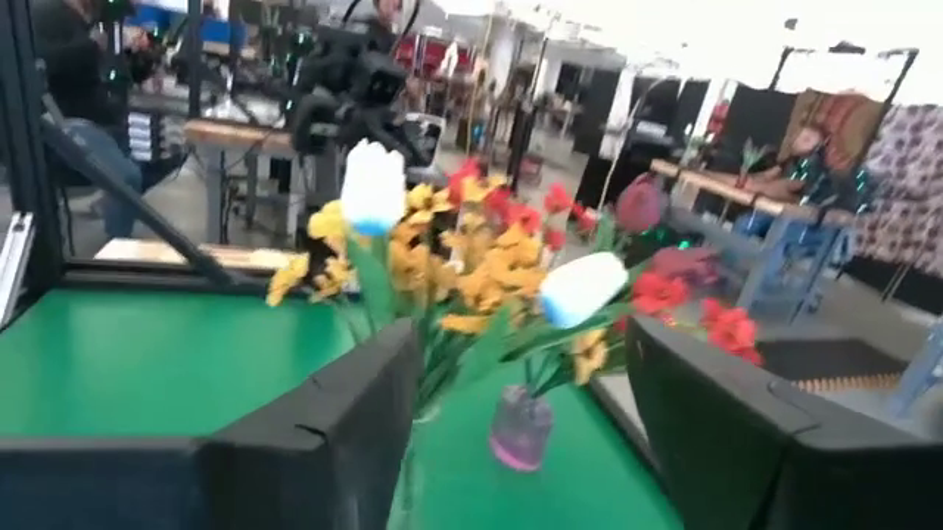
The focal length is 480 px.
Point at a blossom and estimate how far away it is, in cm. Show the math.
Location: (374, 177)
Opposite edges: (373, 143), (373, 234)
Size in pixels = 234 − 143 = 91 px
Actual size ≈ 5.0 cm
Distance = focal length × actual size ÷ size in pixels = 480 × 5.0 ÷ 91 = 26.4 cm
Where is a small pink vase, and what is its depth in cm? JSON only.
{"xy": [522, 426], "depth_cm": 50.6}
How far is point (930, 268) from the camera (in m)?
3.32
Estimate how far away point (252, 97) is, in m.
2.00
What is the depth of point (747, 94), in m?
3.53
